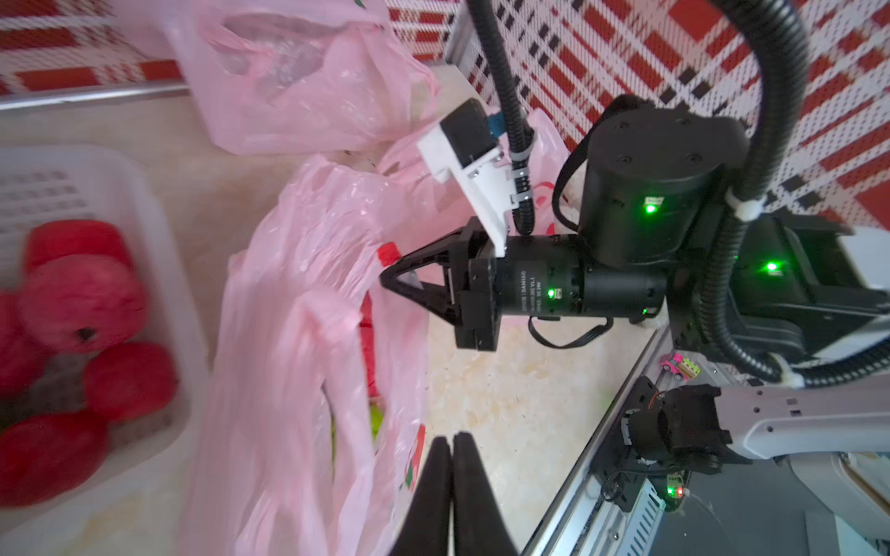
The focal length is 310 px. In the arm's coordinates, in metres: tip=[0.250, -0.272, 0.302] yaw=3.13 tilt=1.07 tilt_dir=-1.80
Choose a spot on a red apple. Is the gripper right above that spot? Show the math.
Red apple: pixel (81, 298)
Where the gripper would land: (346, 472)
Error right in the image ≈ -0.217 m
Error up in the image ≈ 0.099 m
Image right, in the arm's axes = (cos(yaw), sin(yaw)) = (cos(3.13), sin(3.13)) = (-1.000, 0.012)
Image up, in the arm's axes = (-sin(yaw), cos(yaw)) = (-0.012, -1.000)
Move = error right × image right + error up × image up = -0.217 × (-1.000, 0.012) + 0.099 × (-0.012, -1.000) = (0.216, -0.102) m
Goal = tip + move = (0.250, -0.272) + (0.216, -0.102) = (0.466, -0.374) m
Length of the move = √(0.216² + (-0.102)²) = 0.239 m
Lined up (within 0.02 m)? 0.239 ≥ 0.02, so no
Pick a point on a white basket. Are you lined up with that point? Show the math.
White basket: pixel (100, 195)
Where the gripper would land: (346, 472)
Error right in the image ≈ -0.257 m
Error up in the image ≈ 0.197 m
Image right, in the arm's axes = (cos(yaw), sin(yaw)) = (cos(3.13), sin(3.13)) = (-1.000, 0.012)
Image up, in the arm's axes = (-sin(yaw), cos(yaw)) = (-0.012, -1.000)
Move = error right × image right + error up × image up = -0.257 × (-1.000, 0.012) + 0.197 × (-0.012, -1.000) = (0.255, -0.200) m
Goal = tip + move = (0.250, -0.272) + (0.255, -0.200) = (0.505, -0.472) m
Length of the move = √(0.255² + (-0.200)²) = 0.324 m
Lined up (within 0.02 m)? 0.324 ≥ 0.02, so no
